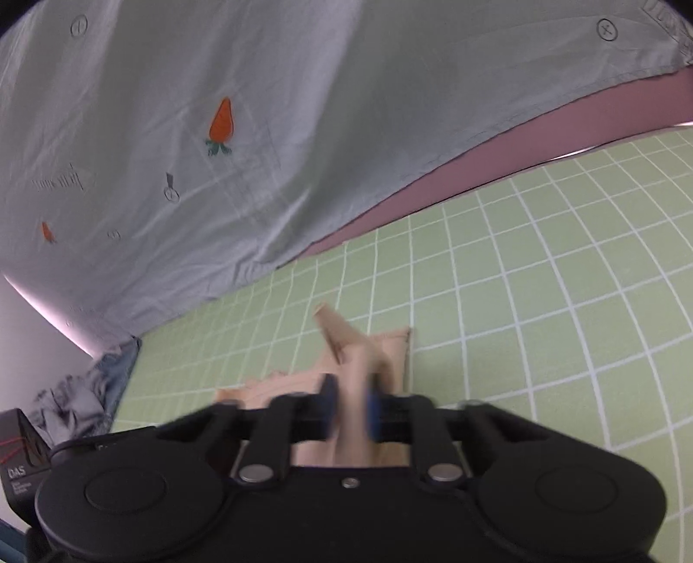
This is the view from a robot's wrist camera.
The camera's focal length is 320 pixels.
[request] Point (467, 88) and point (151, 413): which of them is farther from the lens?
[reply] Point (151, 413)
[request] Which sits in front relative to the camera, point (111, 177) or point (614, 167)?
[reply] Point (614, 167)
[request] How far into the scene is point (97, 207), counting from the camera?
[reply] Approx. 38.3 centimetres
[request] Which of these two is further from the camera: point (293, 293), point (167, 530)?
[reply] Point (293, 293)
[request] What distance is there between point (111, 177) and point (614, 167)?
[reply] Approx. 60.3 centimetres
[request] I'm wondering how far point (293, 293) is from point (467, 88).
[reply] Approx. 28.6 centimetres
